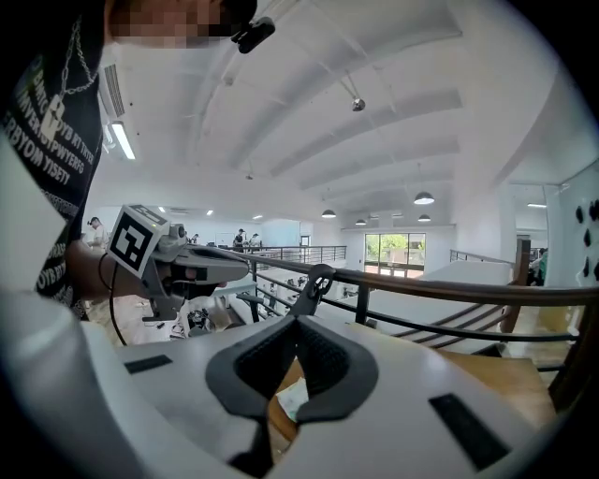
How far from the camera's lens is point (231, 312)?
2.109m

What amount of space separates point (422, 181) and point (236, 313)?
6.422m

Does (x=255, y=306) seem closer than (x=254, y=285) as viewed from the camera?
Yes

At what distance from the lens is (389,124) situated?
7.214 ft

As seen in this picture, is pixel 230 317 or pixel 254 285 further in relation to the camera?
pixel 230 317

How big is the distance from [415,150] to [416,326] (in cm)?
440.9

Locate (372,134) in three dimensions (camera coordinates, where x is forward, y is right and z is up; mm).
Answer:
(2629, 1698, 2581)

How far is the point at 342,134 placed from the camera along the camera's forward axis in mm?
2783

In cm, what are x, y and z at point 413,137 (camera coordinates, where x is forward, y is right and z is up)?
(233.2, 268.7, 253.1)

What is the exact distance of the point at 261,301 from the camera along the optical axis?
108.5 cm

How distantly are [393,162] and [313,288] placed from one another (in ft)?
14.874

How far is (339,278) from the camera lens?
32.90 inches

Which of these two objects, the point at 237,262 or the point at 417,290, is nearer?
the point at 237,262

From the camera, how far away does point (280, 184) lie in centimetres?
528.9

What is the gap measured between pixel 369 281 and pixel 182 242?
0.789 meters

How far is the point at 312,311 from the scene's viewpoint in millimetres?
614

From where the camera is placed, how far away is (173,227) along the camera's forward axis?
6.34 inches

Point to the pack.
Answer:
(291, 399)
